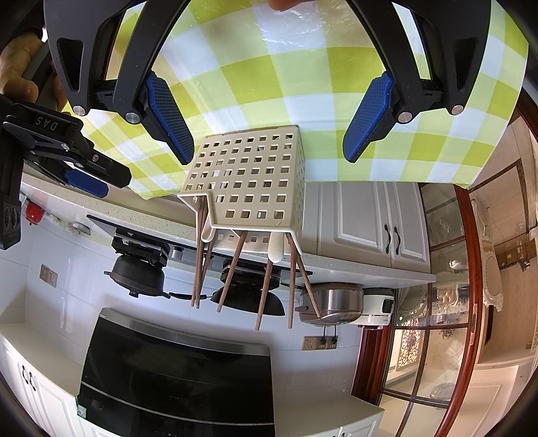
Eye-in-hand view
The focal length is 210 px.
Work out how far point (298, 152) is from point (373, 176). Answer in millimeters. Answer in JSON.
{"estimate_mm": 158}
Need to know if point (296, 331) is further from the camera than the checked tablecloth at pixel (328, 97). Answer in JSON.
{"estimate": true}
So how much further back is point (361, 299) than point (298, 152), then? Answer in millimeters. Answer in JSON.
{"estimate_mm": 587}
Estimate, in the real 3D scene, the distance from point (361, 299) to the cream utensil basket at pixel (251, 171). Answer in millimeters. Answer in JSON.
{"estimate_mm": 870}
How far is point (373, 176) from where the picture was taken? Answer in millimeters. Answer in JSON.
{"estimate_mm": 313}
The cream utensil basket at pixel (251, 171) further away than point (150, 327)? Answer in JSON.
{"estimate": false}
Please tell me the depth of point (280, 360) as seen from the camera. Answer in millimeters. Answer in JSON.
{"estimate_mm": 981}
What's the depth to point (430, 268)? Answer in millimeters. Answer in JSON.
{"estimate_mm": 816}
